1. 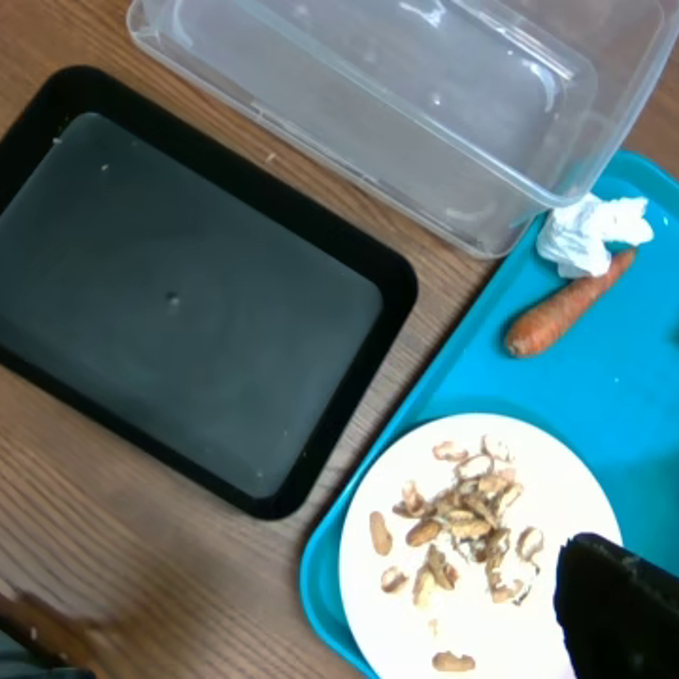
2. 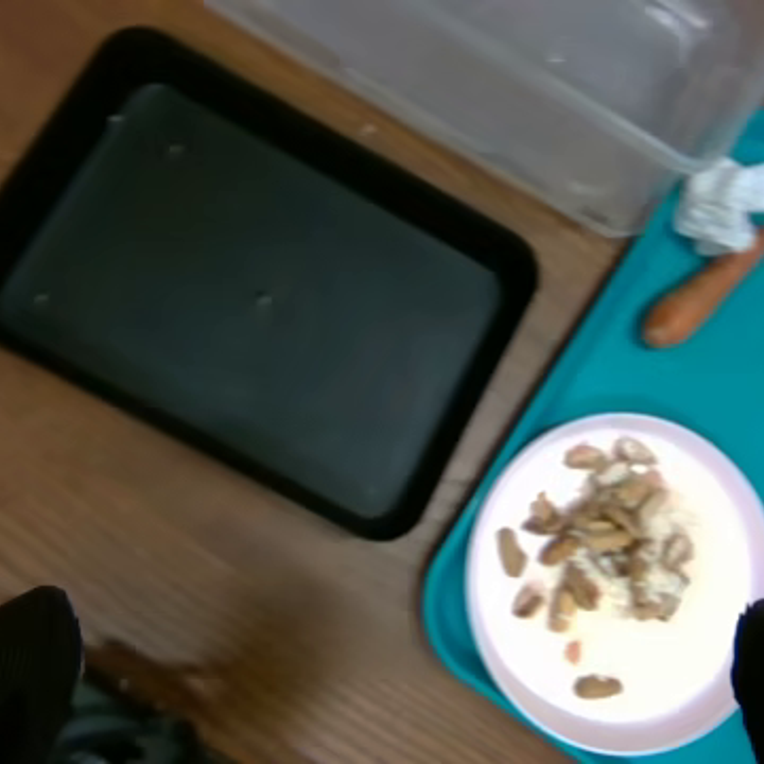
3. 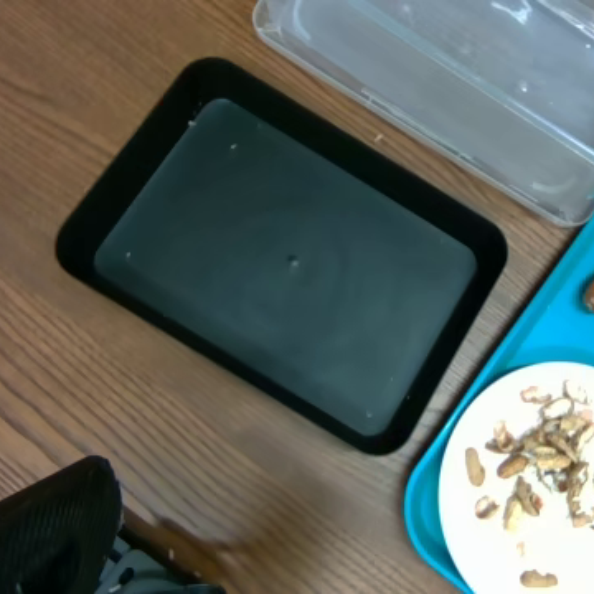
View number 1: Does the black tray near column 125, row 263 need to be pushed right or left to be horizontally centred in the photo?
right

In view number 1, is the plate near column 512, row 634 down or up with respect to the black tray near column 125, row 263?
down

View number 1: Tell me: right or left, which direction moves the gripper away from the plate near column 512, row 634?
left

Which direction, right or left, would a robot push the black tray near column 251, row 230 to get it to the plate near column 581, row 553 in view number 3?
right

